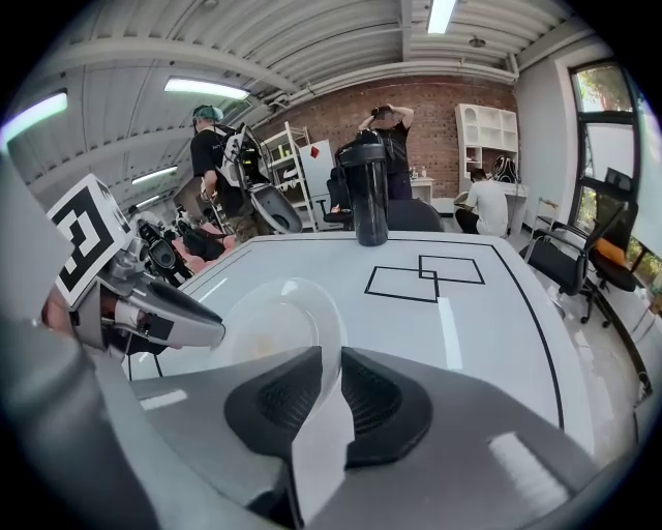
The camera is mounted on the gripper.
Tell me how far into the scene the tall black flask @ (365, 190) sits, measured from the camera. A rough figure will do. Depth: 25cm.
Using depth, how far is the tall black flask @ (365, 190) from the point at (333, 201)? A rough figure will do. Somewhere around 217cm.
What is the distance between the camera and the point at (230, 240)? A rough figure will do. Looks like 183cm.
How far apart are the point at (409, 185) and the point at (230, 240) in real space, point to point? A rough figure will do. Best guess: 233cm.
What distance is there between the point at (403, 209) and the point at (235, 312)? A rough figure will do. Approximately 72cm.
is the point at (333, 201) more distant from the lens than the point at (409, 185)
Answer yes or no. yes
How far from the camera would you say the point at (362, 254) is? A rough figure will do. About 30cm.
